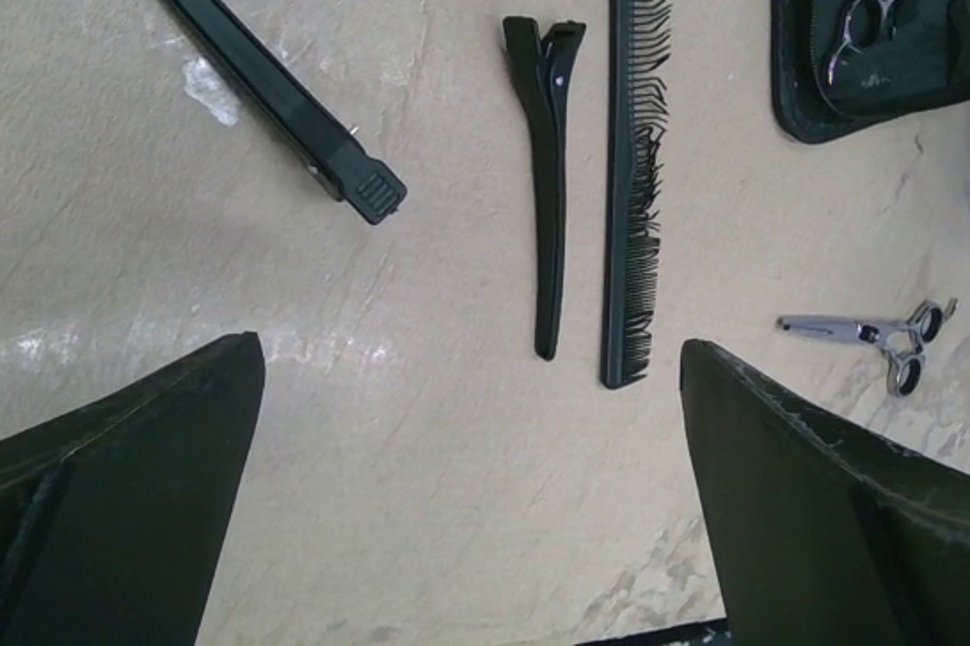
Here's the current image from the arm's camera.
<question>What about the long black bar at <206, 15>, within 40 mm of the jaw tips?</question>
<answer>no</answer>
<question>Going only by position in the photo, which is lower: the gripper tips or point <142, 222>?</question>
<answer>the gripper tips</answer>
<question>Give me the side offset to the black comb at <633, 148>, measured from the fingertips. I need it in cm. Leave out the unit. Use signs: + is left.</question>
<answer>-5</answer>
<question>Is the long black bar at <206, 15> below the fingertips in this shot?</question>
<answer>no</answer>
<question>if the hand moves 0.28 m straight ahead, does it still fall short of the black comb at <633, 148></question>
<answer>no</answer>
